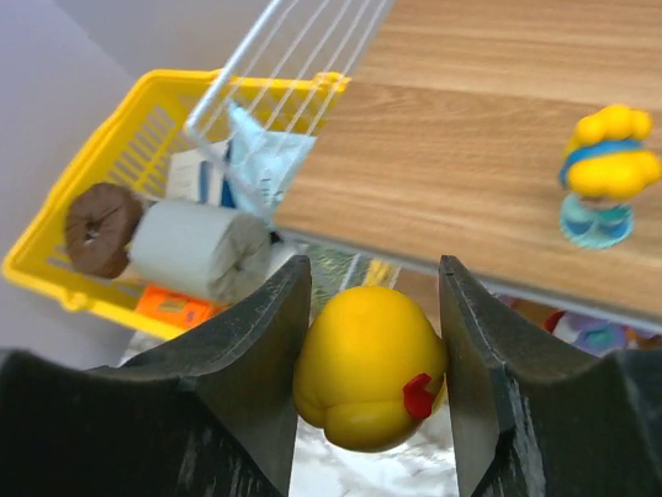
1. The yellow-haired doll or the yellow-haired toy near (371, 366): which one is nearer the camera?
the yellow-haired toy
2. Quick one: is the yellow-haired toy near (371, 366) under 80 mm wide? (yes/no)
yes
3. Find the distance between the yellow-haired toy near (371, 366) and the yellow-haired doll near (607, 167). Roughly is fine.
94 mm
